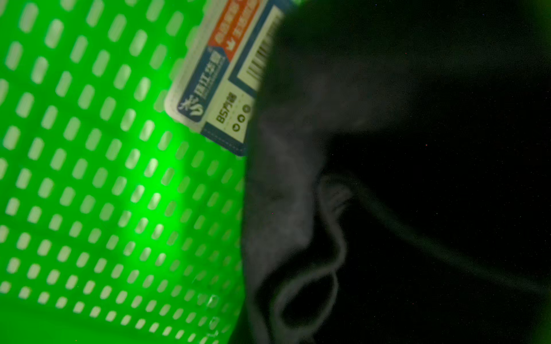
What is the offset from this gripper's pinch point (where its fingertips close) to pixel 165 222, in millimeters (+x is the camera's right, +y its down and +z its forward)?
(-57, -24, 6)

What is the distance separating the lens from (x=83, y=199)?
0.094 meters

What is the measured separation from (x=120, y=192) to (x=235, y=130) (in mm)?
64

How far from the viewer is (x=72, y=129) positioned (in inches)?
3.33

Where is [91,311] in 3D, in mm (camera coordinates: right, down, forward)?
(-105, 77, 111)

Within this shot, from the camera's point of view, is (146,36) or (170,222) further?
(170,222)

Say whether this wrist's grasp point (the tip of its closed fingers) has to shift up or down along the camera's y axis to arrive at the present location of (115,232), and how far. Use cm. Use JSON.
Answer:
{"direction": "up", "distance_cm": 1.9}

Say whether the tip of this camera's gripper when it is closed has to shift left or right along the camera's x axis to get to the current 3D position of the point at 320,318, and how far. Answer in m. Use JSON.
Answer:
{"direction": "right", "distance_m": 0.019}

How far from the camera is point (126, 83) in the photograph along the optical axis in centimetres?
8.2

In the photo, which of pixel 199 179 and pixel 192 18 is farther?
pixel 199 179

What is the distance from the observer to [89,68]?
80 millimetres

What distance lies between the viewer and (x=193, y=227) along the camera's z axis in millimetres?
103

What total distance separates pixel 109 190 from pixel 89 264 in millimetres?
45

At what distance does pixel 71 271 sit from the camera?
0.340ft

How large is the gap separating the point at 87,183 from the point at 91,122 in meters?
0.028

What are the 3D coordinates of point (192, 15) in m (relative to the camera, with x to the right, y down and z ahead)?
(-0.032, -0.056, 0.075)

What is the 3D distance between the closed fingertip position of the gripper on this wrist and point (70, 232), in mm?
106

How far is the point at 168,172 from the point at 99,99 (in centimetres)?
4.0

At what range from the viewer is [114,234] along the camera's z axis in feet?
0.331

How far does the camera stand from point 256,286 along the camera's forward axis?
0.224 feet

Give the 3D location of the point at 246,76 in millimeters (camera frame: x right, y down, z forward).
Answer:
(-11, -36, 81)

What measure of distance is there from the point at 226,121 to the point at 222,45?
28mm

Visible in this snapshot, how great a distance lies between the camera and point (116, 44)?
0.078 metres

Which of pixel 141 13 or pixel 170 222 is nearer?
pixel 141 13

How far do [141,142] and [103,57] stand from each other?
0.035 metres
